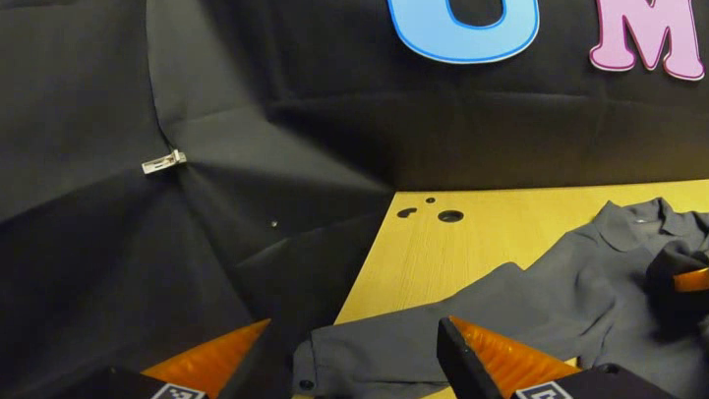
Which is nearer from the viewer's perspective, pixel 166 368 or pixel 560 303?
pixel 166 368

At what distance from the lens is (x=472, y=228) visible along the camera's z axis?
586mm

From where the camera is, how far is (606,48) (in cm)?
40.5

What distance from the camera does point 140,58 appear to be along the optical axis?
0.446m

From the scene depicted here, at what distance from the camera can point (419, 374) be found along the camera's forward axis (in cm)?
27.2

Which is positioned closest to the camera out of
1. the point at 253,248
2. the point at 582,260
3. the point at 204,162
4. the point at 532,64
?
the point at 582,260

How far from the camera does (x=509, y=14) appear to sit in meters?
0.433

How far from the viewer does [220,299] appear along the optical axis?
61.7cm

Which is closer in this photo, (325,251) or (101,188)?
(101,188)

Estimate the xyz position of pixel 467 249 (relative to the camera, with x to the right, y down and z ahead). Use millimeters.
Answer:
(202, 103, 532)

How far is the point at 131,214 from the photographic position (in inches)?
18.14

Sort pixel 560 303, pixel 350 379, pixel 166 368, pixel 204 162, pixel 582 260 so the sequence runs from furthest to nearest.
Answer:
pixel 204 162 → pixel 582 260 → pixel 560 303 → pixel 350 379 → pixel 166 368

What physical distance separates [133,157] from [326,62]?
1.415ft

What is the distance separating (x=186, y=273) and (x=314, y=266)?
30.9 cm

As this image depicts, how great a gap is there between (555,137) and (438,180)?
11.94 inches

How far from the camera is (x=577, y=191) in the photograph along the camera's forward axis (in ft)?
2.059

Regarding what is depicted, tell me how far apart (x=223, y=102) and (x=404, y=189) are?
487 mm

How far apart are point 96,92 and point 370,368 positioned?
2.013 ft

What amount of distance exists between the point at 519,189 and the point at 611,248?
1.019 feet

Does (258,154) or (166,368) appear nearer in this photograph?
(166,368)

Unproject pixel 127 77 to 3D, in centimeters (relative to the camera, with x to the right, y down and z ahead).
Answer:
(-42.3, -24.9, 42.8)

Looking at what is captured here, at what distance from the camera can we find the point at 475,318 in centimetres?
34.3

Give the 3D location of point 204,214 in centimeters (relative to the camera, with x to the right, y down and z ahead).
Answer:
(-31.7, 4.0, 61.1)
